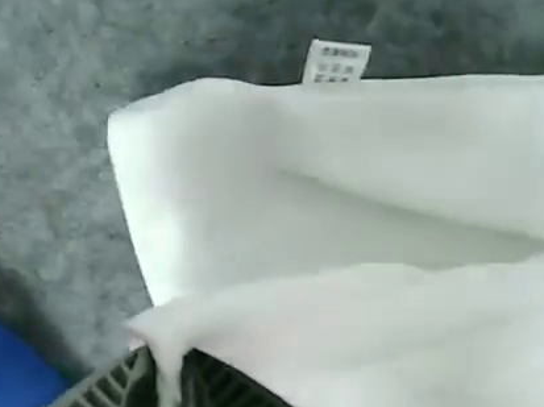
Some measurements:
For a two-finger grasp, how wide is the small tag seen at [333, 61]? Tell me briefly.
Around 0.011 m, I'd say.

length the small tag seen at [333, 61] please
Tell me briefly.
0.017 m, roughly.

